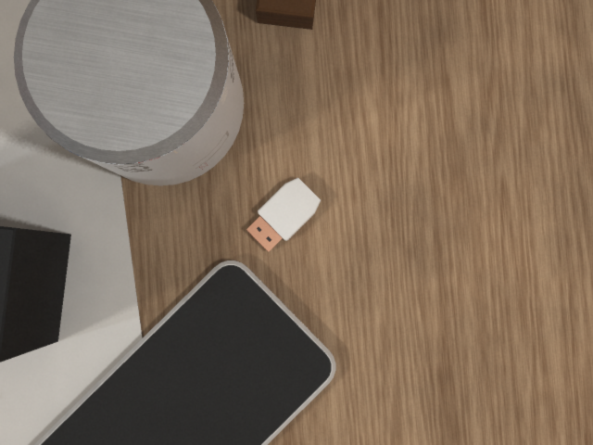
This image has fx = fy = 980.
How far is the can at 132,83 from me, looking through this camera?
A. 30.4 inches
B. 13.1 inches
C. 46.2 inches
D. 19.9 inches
B
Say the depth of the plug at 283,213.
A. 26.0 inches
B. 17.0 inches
B
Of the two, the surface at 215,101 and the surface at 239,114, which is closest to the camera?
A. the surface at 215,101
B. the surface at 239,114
A
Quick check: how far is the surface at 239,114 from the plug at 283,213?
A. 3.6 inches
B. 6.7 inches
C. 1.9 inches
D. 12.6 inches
C
